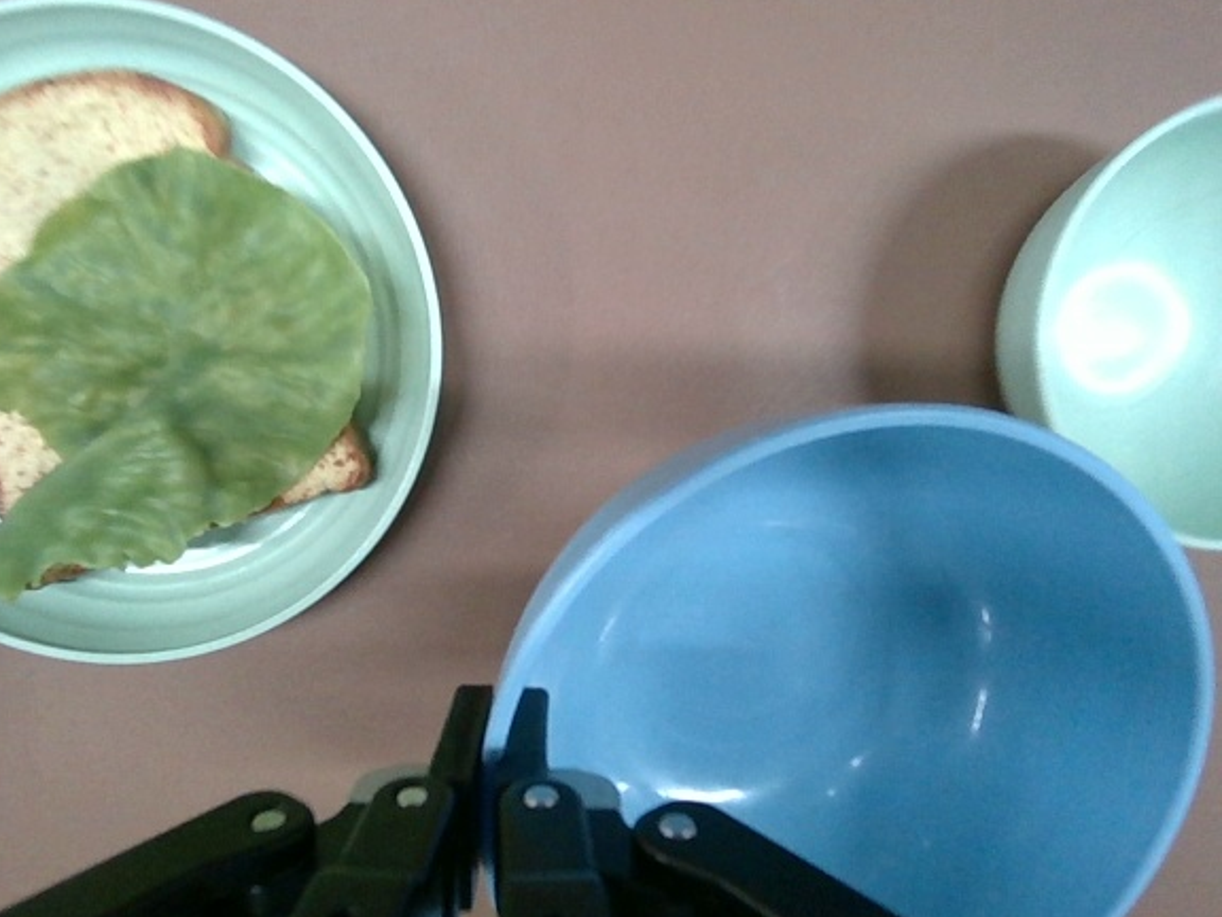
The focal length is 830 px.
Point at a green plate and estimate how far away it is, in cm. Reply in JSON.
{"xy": [249, 578], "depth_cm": 27.6}
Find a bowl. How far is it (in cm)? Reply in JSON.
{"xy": [898, 635], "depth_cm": 18.8}
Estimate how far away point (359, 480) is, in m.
0.26
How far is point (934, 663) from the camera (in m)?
0.19
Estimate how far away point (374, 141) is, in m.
0.27
